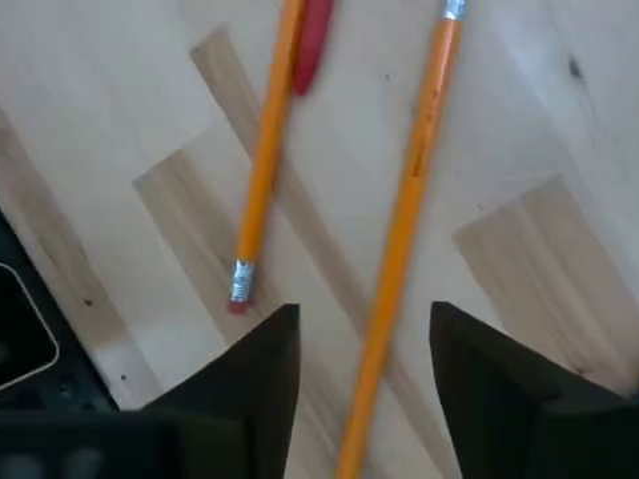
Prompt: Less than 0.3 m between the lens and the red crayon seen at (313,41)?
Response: yes

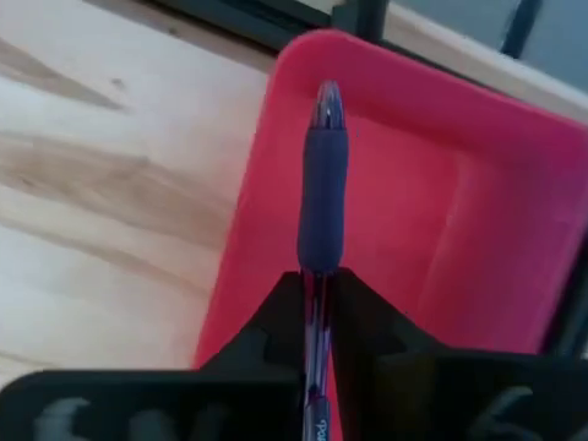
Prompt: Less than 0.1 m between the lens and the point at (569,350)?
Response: no

